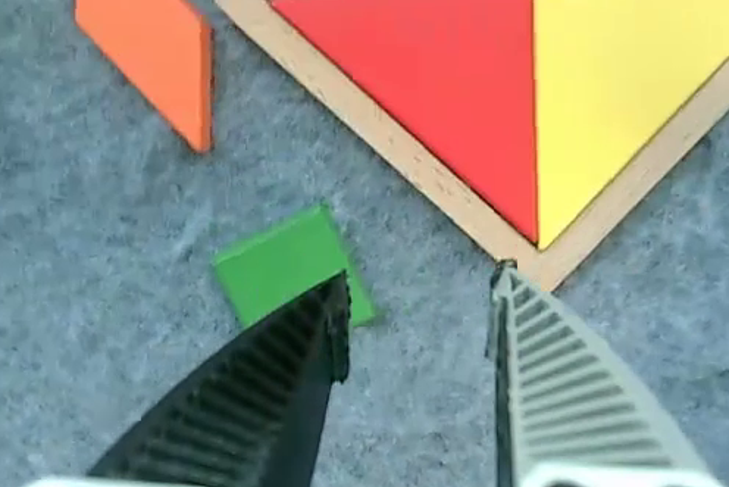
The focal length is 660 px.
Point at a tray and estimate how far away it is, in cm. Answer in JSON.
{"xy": [376, 114], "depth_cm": 18.0}
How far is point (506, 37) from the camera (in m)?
0.174
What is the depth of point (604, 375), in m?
0.093
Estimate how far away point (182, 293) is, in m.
0.198
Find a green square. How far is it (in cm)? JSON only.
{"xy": [290, 268], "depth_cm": 18.6}
